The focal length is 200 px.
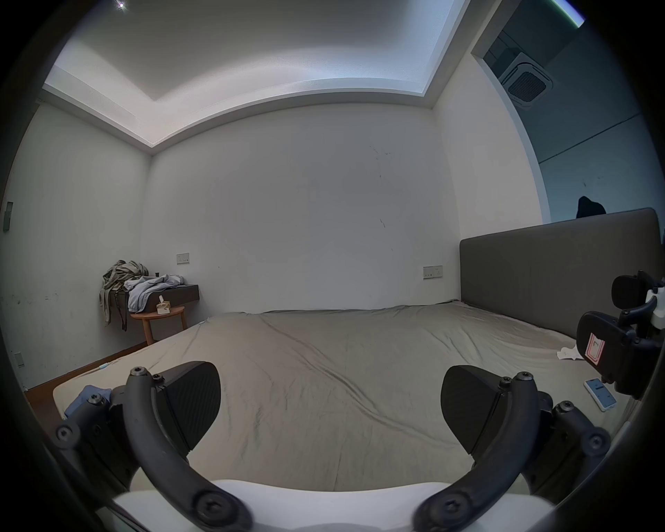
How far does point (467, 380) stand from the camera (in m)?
0.066

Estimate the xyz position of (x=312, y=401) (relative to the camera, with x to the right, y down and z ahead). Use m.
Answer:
(-0.057, 0.368, 0.459)

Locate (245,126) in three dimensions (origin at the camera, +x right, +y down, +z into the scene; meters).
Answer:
(-0.843, -1.347, 1.458)

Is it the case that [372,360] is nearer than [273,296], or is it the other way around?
[372,360]

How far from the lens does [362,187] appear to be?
1447 millimetres

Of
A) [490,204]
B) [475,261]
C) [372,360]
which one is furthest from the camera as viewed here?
[475,261]

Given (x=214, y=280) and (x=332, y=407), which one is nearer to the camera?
(x=332, y=407)

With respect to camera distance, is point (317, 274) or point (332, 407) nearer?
point (332, 407)

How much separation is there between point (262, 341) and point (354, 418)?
2.173 ft

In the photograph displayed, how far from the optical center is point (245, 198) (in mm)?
1481

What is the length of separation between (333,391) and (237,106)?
224.3 cm

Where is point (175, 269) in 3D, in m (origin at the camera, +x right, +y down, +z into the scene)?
(-1.527, 0.021, 1.523)

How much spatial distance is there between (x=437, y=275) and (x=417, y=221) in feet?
1.514

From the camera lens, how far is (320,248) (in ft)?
4.836

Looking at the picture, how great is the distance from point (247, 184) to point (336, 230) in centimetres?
86.2

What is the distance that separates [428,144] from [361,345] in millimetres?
1727

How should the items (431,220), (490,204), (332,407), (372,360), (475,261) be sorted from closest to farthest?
1. (332,407)
2. (372,360)
3. (490,204)
4. (475,261)
5. (431,220)

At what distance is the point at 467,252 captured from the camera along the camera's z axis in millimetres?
1268

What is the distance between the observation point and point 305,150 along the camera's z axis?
57.15 inches

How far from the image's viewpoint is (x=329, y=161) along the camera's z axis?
144.9cm

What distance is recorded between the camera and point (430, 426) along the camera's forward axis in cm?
31.0

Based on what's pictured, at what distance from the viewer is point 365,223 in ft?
4.774

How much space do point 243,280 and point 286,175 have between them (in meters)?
0.932
